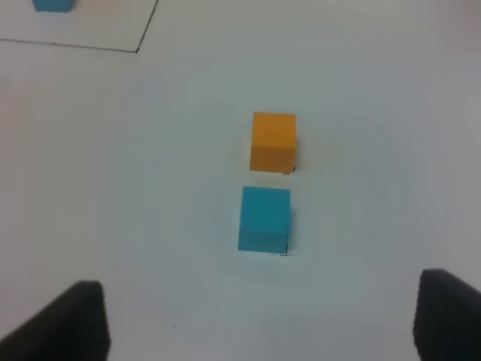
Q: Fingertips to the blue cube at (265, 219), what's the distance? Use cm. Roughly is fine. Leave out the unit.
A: 25
